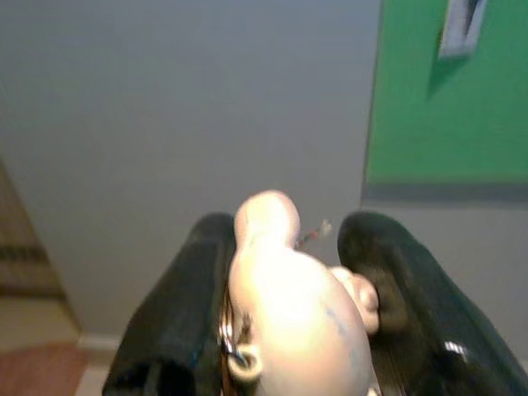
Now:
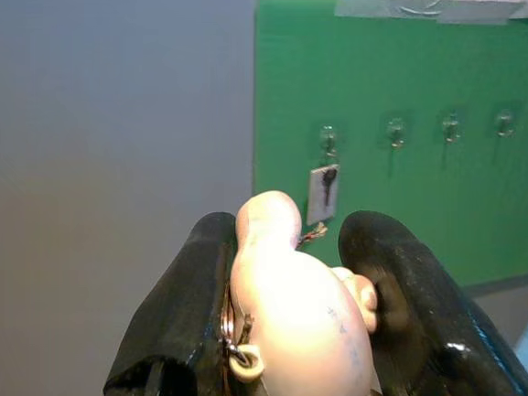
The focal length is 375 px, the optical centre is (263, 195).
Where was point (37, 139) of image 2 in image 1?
out of view
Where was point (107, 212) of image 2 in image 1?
[230, 20]
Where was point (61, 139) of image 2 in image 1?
out of view
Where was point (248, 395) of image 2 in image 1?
on the gripper
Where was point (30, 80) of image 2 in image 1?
out of view
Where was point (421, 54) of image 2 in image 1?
out of view
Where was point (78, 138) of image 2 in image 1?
out of view
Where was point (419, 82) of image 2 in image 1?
out of view
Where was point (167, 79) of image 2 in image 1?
out of view
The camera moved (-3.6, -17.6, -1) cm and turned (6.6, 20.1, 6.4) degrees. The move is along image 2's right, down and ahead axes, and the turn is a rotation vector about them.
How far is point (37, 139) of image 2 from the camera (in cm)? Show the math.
Same point in image 1: out of view, so can't triangulate
Depth by eye ≈ 39.9 cm
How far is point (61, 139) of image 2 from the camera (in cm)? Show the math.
Same point in image 1: out of view, so can't triangulate
Depth by eye ≈ 40.5 cm
